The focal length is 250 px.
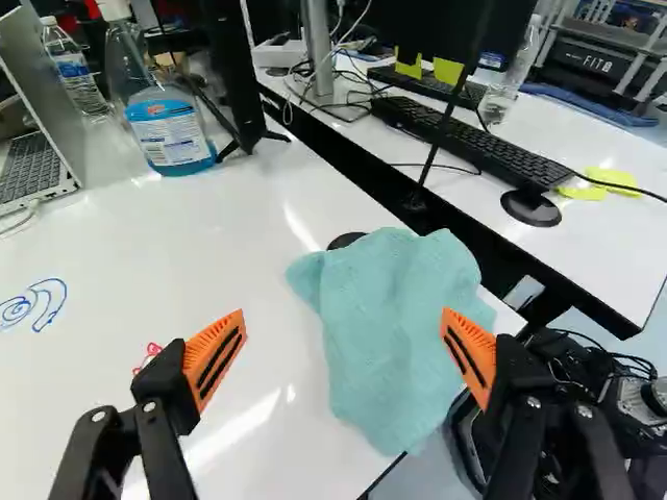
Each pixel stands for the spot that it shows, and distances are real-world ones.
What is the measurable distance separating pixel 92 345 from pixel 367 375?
28.4cm

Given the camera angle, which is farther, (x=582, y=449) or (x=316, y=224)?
(x=316, y=224)

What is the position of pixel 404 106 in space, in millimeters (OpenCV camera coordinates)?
(143, -355, 575)

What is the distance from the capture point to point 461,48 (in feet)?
1.362

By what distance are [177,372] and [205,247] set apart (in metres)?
0.262

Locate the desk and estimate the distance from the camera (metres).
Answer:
(594, 234), 0.362 metres

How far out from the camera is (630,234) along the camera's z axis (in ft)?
1.201

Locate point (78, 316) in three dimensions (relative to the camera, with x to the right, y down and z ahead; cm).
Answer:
(-29.5, 6.3, 27.0)

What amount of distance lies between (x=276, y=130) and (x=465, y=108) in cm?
48.3

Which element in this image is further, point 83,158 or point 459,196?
point 83,158

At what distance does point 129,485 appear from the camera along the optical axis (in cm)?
18.3

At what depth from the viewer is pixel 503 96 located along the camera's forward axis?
20.09 inches

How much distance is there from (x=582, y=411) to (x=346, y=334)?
154mm

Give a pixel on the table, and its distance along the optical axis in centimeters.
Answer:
(239, 239), 34.9 centimeters

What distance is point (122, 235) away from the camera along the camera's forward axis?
347 mm

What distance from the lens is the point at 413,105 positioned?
588mm

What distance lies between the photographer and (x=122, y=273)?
307mm

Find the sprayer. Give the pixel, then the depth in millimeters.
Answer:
(172, 134), 389 millimeters

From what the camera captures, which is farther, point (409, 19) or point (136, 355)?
point (409, 19)

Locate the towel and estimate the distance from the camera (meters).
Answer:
(392, 313), 0.228 meters

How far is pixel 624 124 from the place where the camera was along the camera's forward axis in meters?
2.120
